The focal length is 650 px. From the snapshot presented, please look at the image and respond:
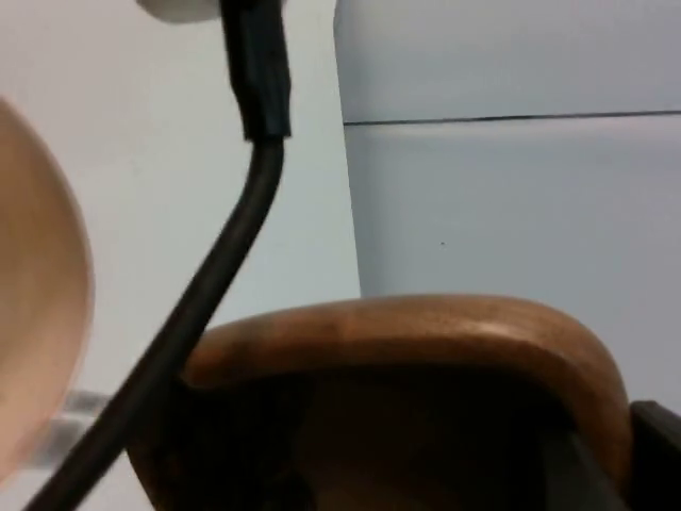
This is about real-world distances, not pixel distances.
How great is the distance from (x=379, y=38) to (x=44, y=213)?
33.1 cm

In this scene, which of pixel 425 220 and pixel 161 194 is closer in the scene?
pixel 161 194

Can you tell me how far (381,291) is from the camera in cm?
66.2

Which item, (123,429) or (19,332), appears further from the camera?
(19,332)

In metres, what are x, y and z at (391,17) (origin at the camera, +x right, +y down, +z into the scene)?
(0.044, -0.217, 0.553)

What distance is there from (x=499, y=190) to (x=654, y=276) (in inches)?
5.36

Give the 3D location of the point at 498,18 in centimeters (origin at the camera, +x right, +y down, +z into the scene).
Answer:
(12.1, -19.5, 50.0)

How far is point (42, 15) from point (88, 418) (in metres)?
0.23

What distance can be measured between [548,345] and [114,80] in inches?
14.22

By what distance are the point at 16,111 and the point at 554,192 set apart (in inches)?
15.06

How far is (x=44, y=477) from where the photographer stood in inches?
15.01

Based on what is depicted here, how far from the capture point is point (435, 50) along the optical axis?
0.54 meters

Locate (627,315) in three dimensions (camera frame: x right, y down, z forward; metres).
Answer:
(0.227, 0.033, 0.515)

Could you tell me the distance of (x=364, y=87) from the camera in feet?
1.94

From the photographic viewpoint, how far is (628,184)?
1.587 ft

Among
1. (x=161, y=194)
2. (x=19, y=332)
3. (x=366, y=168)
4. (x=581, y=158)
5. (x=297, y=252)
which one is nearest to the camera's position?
(x=19, y=332)

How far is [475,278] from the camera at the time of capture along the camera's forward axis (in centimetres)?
58.8

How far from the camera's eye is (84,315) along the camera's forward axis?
1.287ft

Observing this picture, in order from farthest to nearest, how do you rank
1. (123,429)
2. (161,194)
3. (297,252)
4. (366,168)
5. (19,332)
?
(366,168) > (297,252) > (161,194) > (19,332) > (123,429)

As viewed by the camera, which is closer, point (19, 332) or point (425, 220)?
point (19, 332)

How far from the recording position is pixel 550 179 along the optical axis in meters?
0.52

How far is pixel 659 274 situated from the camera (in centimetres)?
49.2

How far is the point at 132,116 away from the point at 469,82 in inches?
10.69
